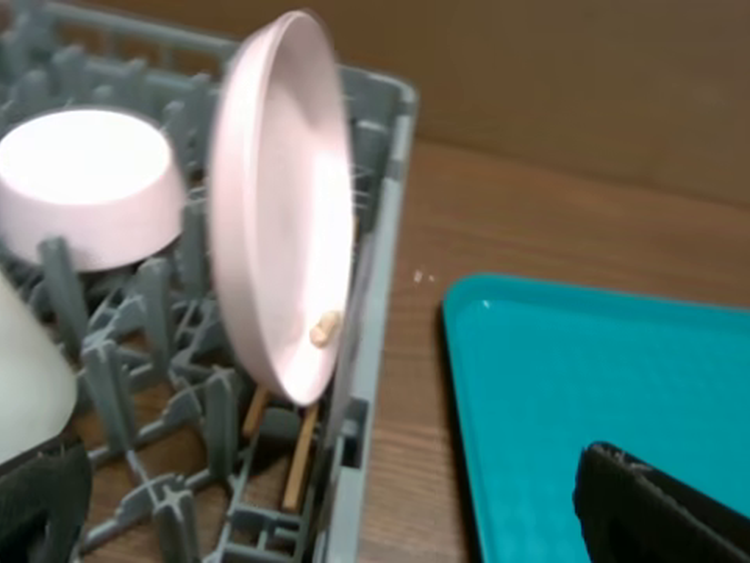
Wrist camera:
The white plate @ <280, 157> is located 8.5 inches from the end effector's fingertips.
